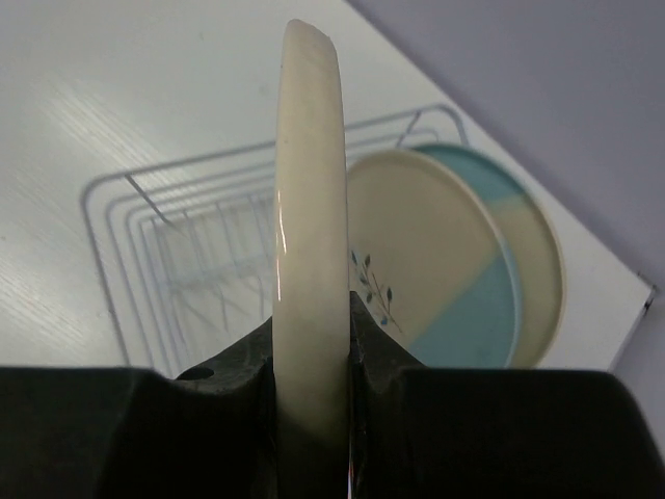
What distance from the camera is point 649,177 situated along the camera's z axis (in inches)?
15.68

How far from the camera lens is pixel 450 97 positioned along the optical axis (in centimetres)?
46.4

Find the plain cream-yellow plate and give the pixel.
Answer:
(310,177)

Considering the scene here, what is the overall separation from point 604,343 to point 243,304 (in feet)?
1.401

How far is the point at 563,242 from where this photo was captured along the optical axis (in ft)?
1.585

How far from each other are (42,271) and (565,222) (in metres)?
0.551

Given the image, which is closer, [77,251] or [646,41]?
[646,41]

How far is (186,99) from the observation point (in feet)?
1.293

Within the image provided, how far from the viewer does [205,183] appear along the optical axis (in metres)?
0.394

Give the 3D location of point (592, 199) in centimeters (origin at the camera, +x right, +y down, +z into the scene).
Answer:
(29.6, -5.7, 47.6)

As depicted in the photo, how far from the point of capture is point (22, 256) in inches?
14.03

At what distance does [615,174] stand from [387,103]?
25.1 centimetres

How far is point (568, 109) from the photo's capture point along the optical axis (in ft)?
1.295

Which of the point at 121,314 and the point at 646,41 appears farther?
the point at 121,314

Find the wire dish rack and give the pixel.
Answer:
(157, 240)

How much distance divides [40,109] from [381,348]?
41.6cm

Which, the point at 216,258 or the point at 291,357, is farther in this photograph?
the point at 216,258

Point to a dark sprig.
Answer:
(390, 294)

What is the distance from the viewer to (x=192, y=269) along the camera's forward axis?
38.8 centimetres

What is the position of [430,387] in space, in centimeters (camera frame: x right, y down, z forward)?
(0.7, 1.1, 3.3)
